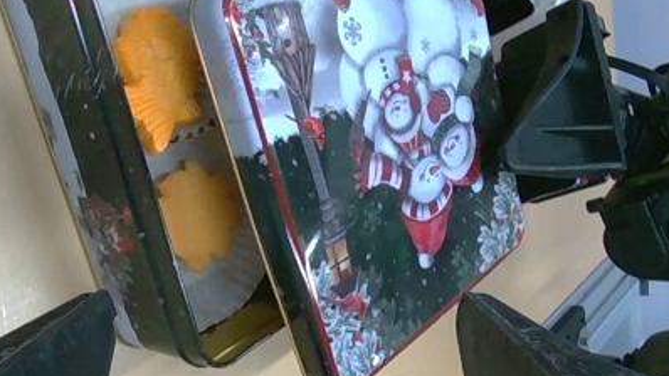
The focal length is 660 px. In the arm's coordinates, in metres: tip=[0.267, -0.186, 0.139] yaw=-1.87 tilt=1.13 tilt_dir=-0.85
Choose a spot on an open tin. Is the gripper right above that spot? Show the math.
Open tin: pixel (84, 140)
Going straight down, the gripper lands at: (27, 276)
Error right in the picture ~ 0.008 m
Error up in the picture ~ 0.048 m
Picture right, in the arm's axes = (cos(yaw), sin(yaw)) = (cos(-1.87), sin(-1.87)) = (-0.295, -0.956)
Picture up, in the arm's axes = (-sin(yaw), cos(yaw)) = (0.956, -0.295)
Move = error right * picture right + error up * picture up = 0.008 * (-0.295, -0.956) + 0.048 * (0.956, -0.295) = (0.044, -0.022) m
Goal = tip + move = (0.267, -0.186) + (0.044, -0.022) = (0.311, -0.208) m
Length of the move = sqrt(0.044**2 + (-0.022)**2) = 0.049 m
Lined up (within 0.02 m)? 0.049 >= 0.02, so no
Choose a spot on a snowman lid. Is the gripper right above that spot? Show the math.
Snowman lid: pixel (374, 140)
Going straight down, the gripper lands at: (27, 276)
Error right in the picture ~ 0.111 m
Error up in the picture ~ 0.053 m
Picture right, in the arm's axes = (cos(yaw), sin(yaw)) = (cos(-1.87), sin(-1.87)) = (-0.295, -0.956)
Picture up, in the arm's axes = (-sin(yaw), cos(yaw)) = (0.956, -0.295)
Move = error right * picture right + error up * picture up = 0.111 * (-0.295, -0.956) + 0.053 * (0.956, -0.295) = (0.018, -0.122) m
Goal = tip + move = (0.267, -0.186) + (0.018, -0.122) = (0.285, -0.308) m
Length of the move = sqrt(0.018**2 + (-0.122)**2) = 0.123 m
Lined up (within 0.02 m)? 0.123 >= 0.02, so no
